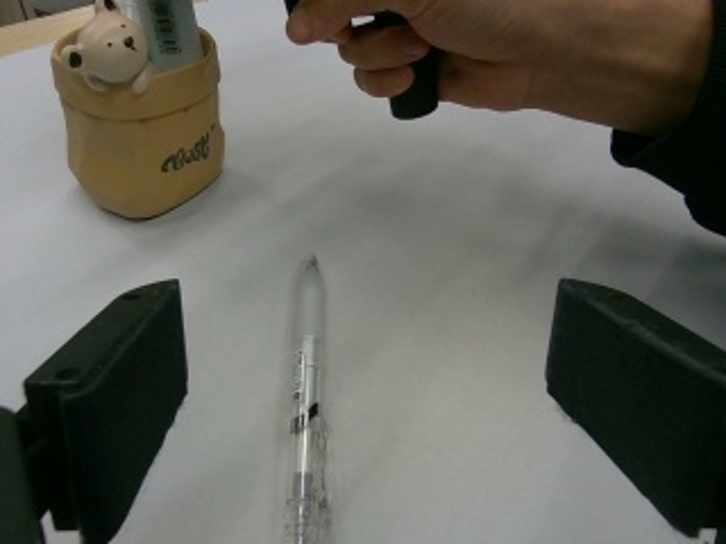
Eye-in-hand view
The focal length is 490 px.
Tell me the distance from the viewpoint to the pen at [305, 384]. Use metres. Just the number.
0.199
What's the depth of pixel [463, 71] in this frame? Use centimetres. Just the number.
22.5
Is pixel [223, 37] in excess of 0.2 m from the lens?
yes
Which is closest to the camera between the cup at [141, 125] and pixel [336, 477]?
pixel [336, 477]
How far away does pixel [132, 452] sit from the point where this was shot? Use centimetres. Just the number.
7.3
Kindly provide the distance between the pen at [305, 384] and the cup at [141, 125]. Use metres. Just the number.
0.139
